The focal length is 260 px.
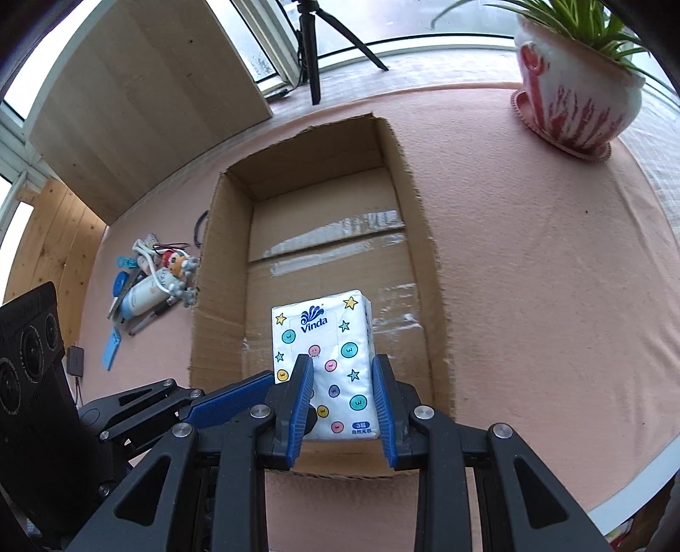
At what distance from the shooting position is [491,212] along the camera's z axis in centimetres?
19.6

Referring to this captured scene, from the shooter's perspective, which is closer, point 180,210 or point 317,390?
point 317,390

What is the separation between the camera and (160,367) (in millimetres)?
262

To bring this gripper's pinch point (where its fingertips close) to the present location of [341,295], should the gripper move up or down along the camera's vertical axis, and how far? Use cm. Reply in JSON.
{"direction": "up", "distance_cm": 3.6}

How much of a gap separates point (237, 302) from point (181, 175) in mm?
354

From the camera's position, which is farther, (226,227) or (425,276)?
(226,227)

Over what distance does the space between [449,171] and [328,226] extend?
0.432ft

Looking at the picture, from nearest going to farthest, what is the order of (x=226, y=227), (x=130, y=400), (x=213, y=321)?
(x=130, y=400) → (x=213, y=321) → (x=226, y=227)

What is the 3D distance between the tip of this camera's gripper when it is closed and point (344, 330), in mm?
20

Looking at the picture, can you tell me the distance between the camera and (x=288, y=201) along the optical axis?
260 millimetres

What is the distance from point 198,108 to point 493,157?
1.471ft

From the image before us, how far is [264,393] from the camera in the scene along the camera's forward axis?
0.133 meters

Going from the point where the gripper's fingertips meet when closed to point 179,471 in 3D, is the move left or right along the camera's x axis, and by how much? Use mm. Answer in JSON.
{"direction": "left", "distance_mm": 44}

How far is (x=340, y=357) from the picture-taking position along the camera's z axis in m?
0.121

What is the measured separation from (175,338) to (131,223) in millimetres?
369

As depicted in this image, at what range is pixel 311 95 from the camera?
322 mm

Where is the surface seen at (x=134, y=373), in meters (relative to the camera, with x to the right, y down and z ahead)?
(-0.296, 0.113, 0.278)

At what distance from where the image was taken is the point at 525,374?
151 millimetres

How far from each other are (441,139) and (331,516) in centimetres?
38.0

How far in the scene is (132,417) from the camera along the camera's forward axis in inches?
3.66

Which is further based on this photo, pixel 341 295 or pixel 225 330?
pixel 225 330

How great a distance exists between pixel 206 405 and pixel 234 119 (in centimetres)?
44.2

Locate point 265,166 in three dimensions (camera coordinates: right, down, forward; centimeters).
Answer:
(-7.6, -12.9, 23.3)

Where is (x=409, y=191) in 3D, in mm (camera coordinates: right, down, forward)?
(47, -71, 167)

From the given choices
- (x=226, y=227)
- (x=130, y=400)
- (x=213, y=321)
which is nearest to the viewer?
(x=130, y=400)

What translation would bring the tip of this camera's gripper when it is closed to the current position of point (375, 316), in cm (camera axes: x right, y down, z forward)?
(2.5, -2.0, 6.9)

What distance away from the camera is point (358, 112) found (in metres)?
0.288
